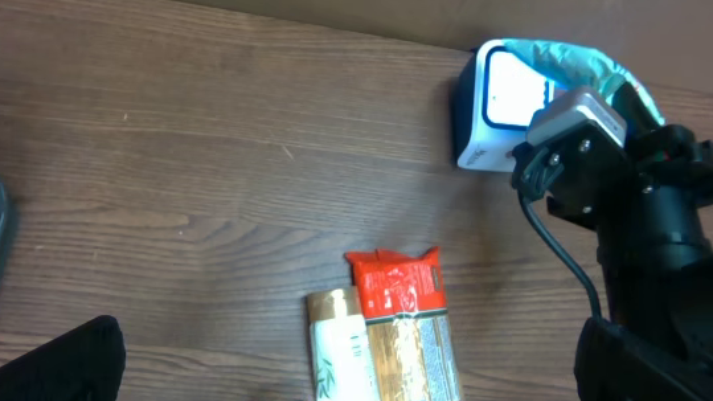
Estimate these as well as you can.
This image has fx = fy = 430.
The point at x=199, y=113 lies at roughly 45.9 cm from the camera.
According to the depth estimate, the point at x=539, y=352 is 45.2 cm from the camera.
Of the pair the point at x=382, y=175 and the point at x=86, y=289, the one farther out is the point at x=382, y=175.
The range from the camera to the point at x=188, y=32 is 48.6 cm.
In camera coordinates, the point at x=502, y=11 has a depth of 48.9 cm.
